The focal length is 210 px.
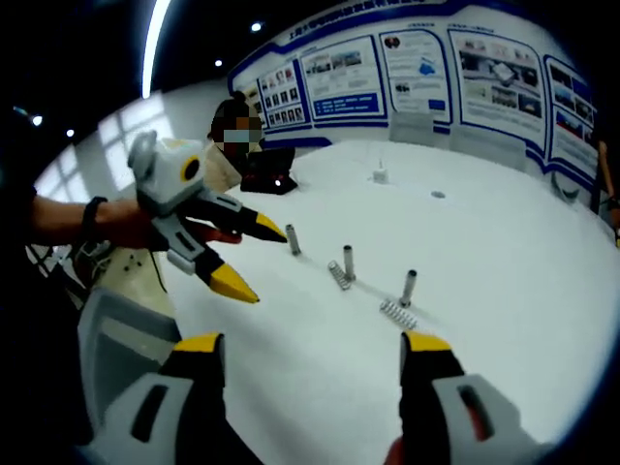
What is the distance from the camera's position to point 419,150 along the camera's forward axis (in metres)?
0.805

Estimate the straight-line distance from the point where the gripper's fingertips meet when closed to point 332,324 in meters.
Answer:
0.119

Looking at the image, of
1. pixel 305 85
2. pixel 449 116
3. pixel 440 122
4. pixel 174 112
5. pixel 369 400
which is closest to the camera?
pixel 369 400

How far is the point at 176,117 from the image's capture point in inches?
114.11

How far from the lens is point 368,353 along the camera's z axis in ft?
0.639

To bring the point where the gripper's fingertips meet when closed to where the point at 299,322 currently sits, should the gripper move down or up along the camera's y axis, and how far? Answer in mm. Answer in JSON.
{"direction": "down", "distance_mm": 43}

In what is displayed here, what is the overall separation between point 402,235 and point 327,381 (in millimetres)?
271

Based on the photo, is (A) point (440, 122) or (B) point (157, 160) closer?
(B) point (157, 160)

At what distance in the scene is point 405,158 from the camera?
2.339ft

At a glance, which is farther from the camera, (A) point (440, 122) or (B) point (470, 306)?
(A) point (440, 122)

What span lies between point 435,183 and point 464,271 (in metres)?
0.347

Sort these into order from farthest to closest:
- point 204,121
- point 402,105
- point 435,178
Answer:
point 204,121, point 402,105, point 435,178

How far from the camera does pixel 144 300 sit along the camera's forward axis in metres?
1.388

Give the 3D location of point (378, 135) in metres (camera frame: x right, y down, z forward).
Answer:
(0.773, -1.248, 2.103)

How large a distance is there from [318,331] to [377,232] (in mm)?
217

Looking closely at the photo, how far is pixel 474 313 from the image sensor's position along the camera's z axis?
0.190 meters

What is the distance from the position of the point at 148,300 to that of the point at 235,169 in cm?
157.3

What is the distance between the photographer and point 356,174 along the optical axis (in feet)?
2.038

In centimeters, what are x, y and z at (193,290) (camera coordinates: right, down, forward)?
(-22.4, 9.4, 32.5)

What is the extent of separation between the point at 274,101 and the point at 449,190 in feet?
11.230

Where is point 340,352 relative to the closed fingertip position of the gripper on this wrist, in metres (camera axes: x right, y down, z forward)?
(0.027, 0.064, 0.077)

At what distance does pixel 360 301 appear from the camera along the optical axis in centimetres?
25.4

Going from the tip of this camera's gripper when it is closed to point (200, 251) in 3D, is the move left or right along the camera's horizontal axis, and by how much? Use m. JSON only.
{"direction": "left", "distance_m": 0.108}

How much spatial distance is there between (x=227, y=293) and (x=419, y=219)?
37.0 cm

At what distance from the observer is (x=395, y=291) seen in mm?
255

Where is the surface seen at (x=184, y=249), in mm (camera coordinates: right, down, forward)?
(-116, 8, 157)

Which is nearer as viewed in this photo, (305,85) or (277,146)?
(305,85)
